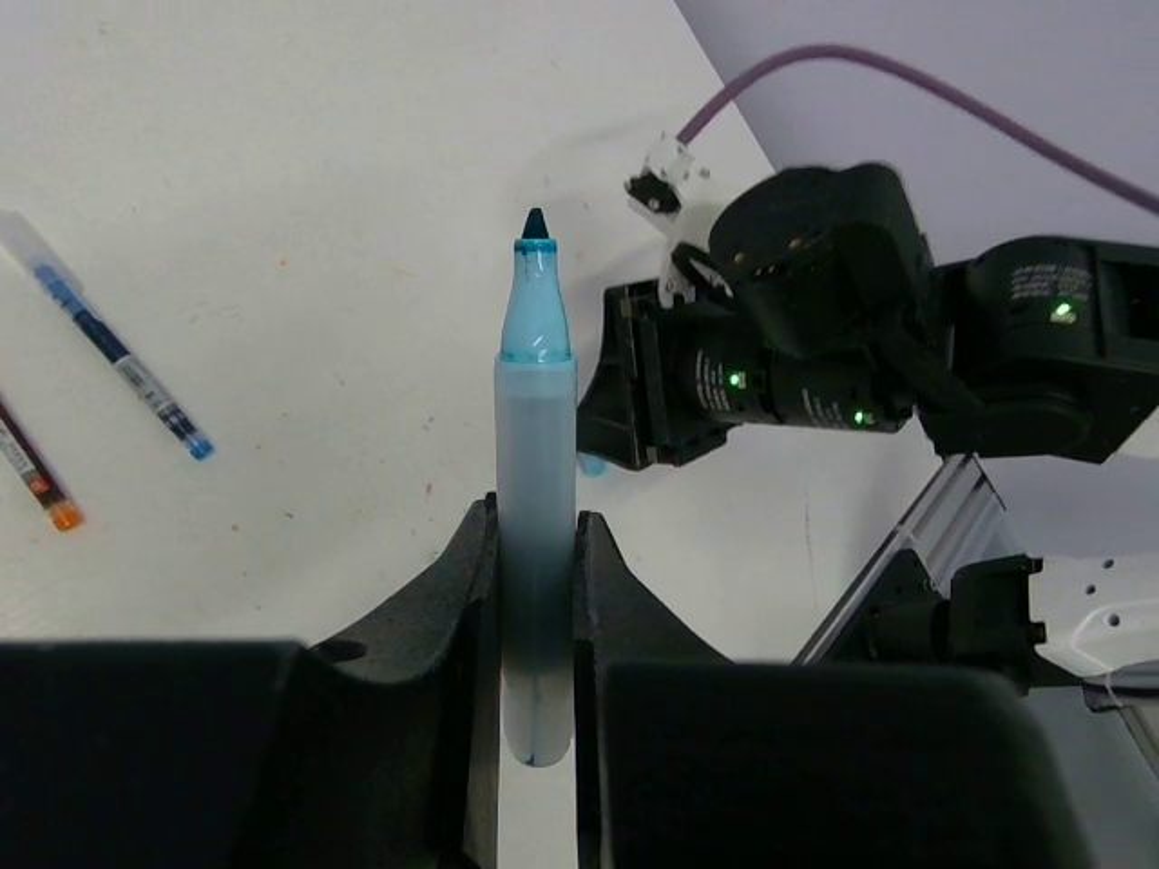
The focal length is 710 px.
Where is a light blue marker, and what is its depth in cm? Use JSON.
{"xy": [536, 417], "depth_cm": 11.8}
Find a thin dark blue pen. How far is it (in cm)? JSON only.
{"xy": [118, 353], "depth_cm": 33.1}
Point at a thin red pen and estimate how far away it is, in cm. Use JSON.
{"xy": [37, 467], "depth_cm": 30.2}
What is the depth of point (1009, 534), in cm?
75.2
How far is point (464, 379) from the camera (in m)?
0.439
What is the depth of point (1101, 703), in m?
0.739
